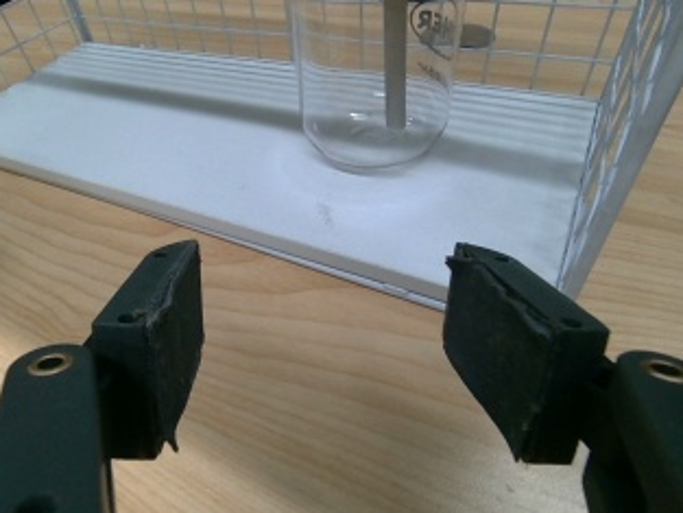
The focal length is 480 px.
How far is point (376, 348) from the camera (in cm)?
18.1
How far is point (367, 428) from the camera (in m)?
0.16
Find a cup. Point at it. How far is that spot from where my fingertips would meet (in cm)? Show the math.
Where the fingertips would meet: pixel (322, 289), depth ≈ 11.2 cm
Cup: pixel (374, 49), depth ≈ 18.2 cm
Ahead = object depth - fingertip depth = 18.2 - 11.2 = 7.0 cm
Right of the fingertips ≈ 2.6 cm
Down from the fingertips ≈ -8.8 cm
Straight-line distance = √(ahead² + right² + down²) = √(7.0² + 2.6² + (-8.8)²) = 11.5 cm
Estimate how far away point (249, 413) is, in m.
0.17
